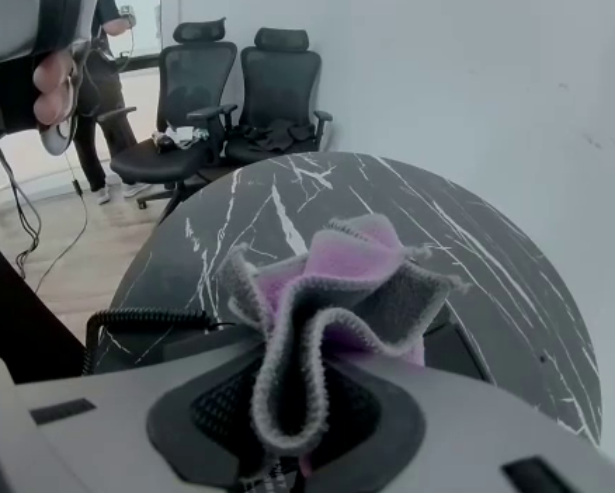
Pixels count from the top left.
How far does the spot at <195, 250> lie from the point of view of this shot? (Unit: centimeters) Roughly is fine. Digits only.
23
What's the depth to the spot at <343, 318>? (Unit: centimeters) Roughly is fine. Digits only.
9
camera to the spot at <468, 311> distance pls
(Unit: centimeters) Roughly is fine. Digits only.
24
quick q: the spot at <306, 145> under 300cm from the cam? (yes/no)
Yes
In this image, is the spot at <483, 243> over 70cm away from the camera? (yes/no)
No
